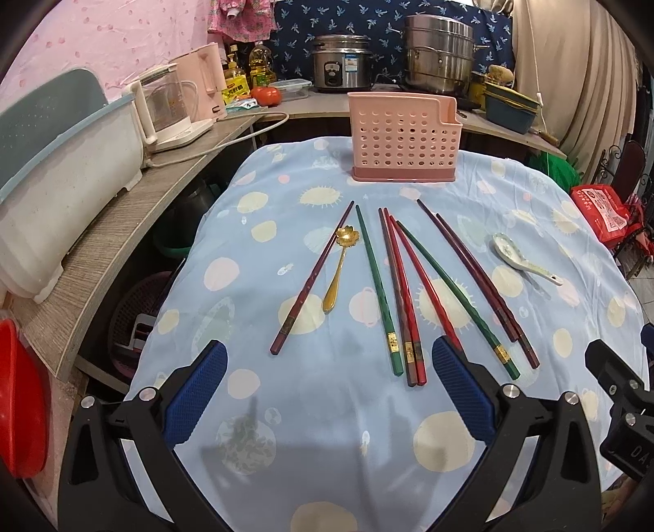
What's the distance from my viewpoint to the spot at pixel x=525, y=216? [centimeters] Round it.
I'd estimate 31 centimeters.
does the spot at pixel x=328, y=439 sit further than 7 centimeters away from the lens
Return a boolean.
true
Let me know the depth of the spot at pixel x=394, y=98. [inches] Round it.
Somewhere near 12 inches.
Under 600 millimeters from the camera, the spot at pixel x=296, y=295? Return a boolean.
true
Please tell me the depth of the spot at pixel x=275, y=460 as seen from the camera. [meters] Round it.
I'd say 0.15 meters.
